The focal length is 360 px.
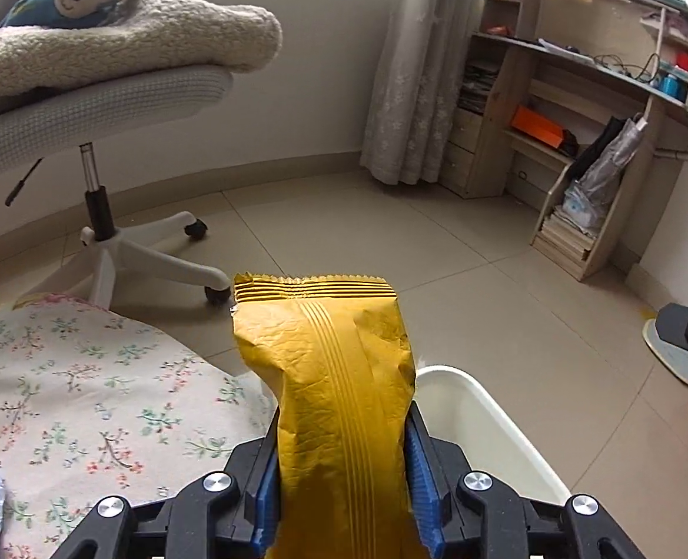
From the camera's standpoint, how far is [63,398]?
0.263m

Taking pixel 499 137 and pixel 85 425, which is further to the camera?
pixel 499 137

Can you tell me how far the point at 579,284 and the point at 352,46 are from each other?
1202mm

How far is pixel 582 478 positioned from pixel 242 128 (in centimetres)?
142.2

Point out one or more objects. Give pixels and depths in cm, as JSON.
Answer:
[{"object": "flowered tablecloth", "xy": [77, 383], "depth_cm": 27.7}, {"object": "yellow snack bag", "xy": [336, 430], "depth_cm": 8.8}]

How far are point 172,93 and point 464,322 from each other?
0.761m

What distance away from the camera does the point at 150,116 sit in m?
0.424

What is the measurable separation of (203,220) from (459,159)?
1.021 metres

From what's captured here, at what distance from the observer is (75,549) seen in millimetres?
43

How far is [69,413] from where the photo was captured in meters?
0.254

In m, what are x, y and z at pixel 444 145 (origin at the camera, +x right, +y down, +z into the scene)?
(0.396, -0.545, 1.345)

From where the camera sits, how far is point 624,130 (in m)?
0.770

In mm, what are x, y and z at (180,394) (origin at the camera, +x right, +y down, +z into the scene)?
(-150, 101, 296)

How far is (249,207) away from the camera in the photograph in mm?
1182

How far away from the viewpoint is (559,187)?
1.075m

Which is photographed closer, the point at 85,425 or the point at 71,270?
the point at 85,425

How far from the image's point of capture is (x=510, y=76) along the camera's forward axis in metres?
1.181

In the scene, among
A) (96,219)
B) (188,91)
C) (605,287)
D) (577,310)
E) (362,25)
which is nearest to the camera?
(188,91)
